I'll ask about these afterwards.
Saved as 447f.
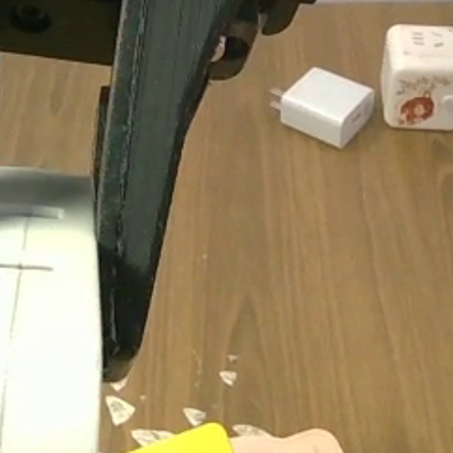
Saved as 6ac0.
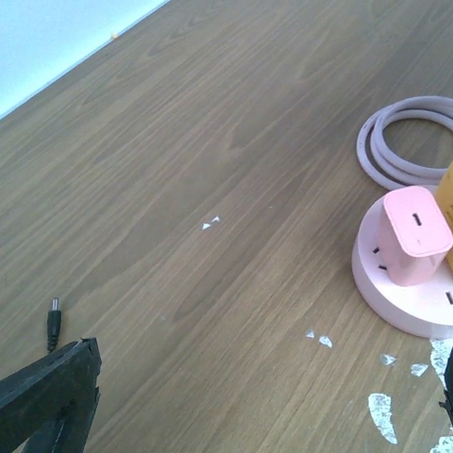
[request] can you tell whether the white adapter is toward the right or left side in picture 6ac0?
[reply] right
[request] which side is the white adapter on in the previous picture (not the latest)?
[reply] right
